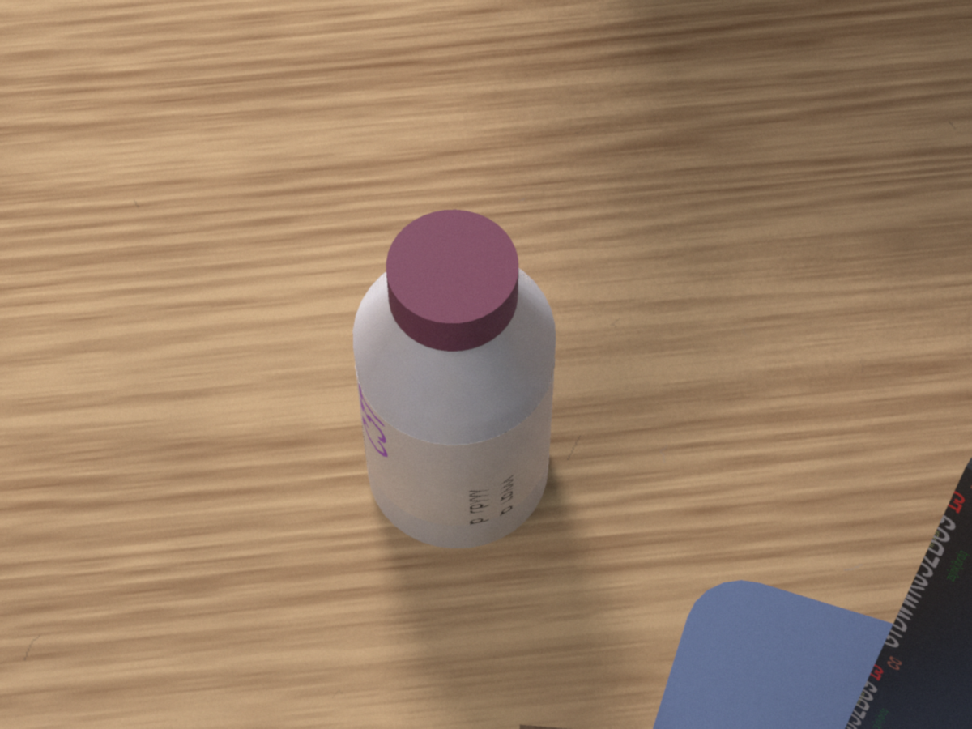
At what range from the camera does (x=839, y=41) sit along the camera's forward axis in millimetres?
632

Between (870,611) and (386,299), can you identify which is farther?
(870,611)

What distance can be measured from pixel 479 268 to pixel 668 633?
0.406ft

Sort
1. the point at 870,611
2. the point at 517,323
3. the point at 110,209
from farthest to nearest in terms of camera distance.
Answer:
1. the point at 110,209
2. the point at 870,611
3. the point at 517,323

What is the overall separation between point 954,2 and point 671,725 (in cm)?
24.8

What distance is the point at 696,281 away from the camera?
1.943 ft

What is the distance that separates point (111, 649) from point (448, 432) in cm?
11.4

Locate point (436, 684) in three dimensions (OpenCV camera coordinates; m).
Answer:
(-0.013, 0.082, 0.535)

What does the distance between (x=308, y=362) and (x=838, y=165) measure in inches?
6.50

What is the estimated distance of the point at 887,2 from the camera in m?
0.639

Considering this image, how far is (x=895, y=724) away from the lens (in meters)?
0.428

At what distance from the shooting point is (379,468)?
533 mm

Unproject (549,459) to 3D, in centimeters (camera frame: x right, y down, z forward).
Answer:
(1.7, 2.6, 56.6)

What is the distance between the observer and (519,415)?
0.498m

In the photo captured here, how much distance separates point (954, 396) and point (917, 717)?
173mm

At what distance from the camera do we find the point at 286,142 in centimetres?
61.5

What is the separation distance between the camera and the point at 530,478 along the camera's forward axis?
537mm

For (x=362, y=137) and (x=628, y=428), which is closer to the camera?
(x=628, y=428)

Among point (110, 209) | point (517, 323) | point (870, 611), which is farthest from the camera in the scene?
point (110, 209)

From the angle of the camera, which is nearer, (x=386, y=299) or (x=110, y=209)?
(x=386, y=299)

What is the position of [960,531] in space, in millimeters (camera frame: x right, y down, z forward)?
(79, 28, 350)

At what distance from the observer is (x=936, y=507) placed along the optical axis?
559 millimetres

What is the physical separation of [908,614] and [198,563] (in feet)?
0.741
